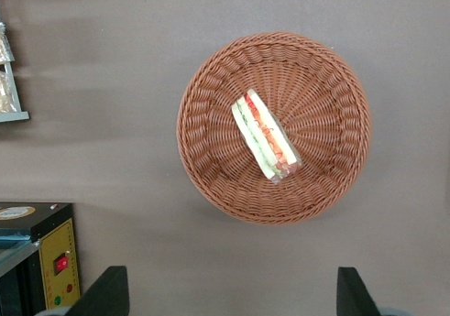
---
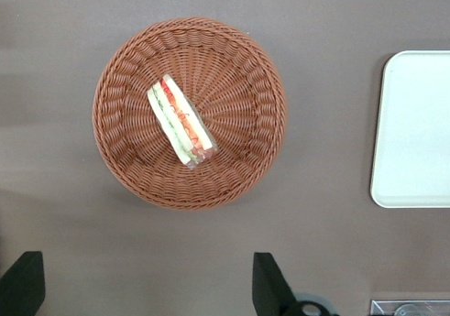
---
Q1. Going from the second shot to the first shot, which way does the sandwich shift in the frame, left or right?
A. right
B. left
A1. A.

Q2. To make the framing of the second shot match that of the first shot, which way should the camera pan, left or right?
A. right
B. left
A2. B.

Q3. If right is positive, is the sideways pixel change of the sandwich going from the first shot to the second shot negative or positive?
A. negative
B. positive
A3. A.

